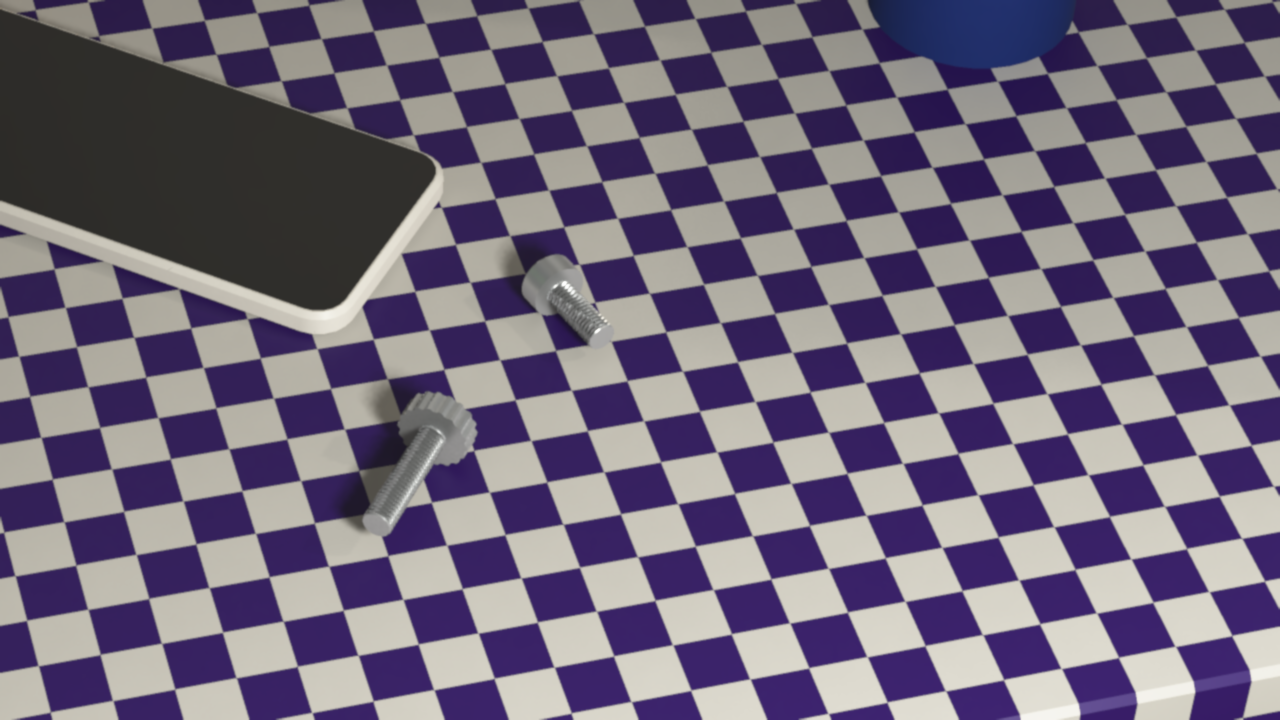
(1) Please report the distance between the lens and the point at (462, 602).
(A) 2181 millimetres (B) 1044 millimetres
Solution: B
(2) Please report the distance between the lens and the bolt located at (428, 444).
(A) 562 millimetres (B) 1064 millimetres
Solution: B
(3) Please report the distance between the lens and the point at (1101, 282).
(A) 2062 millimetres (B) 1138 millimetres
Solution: B
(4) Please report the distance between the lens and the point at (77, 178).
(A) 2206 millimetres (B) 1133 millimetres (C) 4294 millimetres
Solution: B
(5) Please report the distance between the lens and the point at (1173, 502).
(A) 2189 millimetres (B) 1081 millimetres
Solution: B
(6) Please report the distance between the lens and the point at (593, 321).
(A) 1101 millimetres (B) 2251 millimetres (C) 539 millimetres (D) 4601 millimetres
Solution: A
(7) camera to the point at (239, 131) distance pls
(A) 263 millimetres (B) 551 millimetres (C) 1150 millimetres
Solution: C
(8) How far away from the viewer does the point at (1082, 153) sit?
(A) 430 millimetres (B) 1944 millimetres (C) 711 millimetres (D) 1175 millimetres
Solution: D
